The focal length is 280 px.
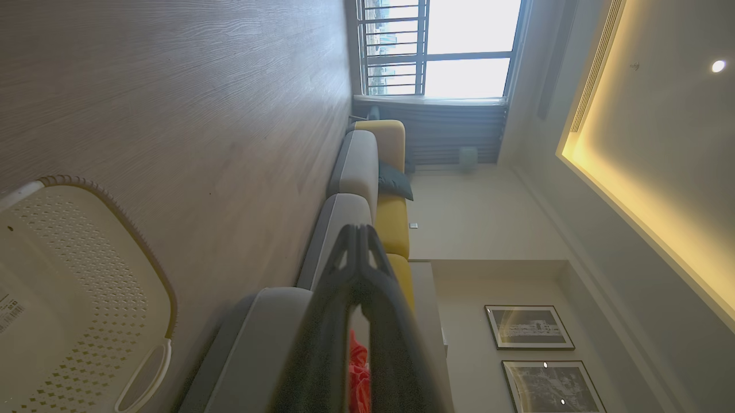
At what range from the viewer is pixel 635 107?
8.201 feet

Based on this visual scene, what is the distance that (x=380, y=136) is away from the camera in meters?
3.054

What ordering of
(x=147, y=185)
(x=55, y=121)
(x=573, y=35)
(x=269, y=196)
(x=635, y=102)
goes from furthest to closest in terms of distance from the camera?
1. (x=573, y=35)
2. (x=635, y=102)
3. (x=269, y=196)
4. (x=147, y=185)
5. (x=55, y=121)

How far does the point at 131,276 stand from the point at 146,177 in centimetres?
24.3

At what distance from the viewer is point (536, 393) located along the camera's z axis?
2.139 meters

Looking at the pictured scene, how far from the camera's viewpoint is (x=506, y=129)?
149.13 inches

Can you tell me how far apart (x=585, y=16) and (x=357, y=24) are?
97.63 inches

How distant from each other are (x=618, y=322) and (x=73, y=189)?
3.174m

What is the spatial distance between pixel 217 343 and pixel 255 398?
193 mm

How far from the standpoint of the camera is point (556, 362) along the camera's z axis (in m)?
2.288

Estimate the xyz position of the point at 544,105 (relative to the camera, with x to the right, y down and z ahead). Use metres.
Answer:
(2.268, -1.160, 3.480)

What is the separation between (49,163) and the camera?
395mm

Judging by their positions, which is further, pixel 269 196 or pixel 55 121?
pixel 269 196

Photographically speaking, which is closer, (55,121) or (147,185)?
(55,121)

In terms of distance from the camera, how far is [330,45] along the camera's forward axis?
2360 mm

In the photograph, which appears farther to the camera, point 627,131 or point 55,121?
point 627,131

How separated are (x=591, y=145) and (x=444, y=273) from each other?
2.172 meters

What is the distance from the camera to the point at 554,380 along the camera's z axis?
2194 millimetres

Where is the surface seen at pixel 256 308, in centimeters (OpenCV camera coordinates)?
(-28.9, 29.8, 74.9)

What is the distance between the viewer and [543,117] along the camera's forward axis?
3519 millimetres

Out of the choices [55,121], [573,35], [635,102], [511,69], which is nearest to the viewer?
[55,121]

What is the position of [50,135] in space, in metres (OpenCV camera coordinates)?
(-0.467, -0.093, 0.397)

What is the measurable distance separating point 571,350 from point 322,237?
243.5 centimetres
